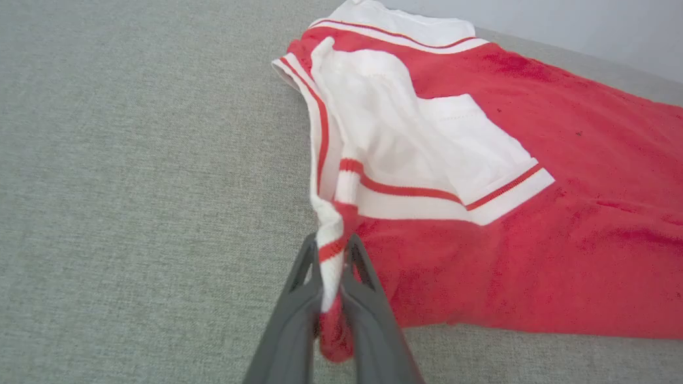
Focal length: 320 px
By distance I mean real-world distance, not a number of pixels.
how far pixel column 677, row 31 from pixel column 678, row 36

Just about 12 mm.

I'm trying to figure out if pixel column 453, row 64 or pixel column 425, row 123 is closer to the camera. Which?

The closer one is pixel column 425, row 123.

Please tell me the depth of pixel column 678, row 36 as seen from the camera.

I'd estimate 493 mm.

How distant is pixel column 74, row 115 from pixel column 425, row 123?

The distance is about 208 mm.

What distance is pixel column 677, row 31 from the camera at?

486 mm from the camera.

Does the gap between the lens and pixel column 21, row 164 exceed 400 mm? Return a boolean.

False

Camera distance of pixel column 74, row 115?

It's roughly 186 mm from the lens.

